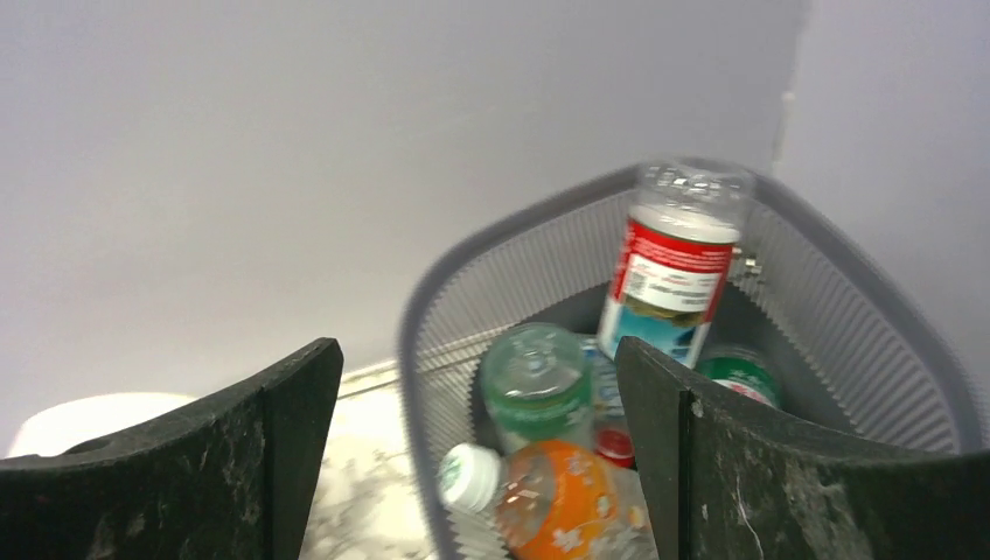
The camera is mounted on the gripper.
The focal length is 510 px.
Counting everything to the gripper's right as seen by the camera, is the bottle at (689,210) one of the things counted? yes
In a coordinate system for this image where y increases upward, would the white cap at (472,463) get a higher y value than the bottle at (689,210)? no
Which side of the bottle at (689,210) needs a block so the white cap at (472,463) can't slide sideways into it, left or right, from the camera's view? left
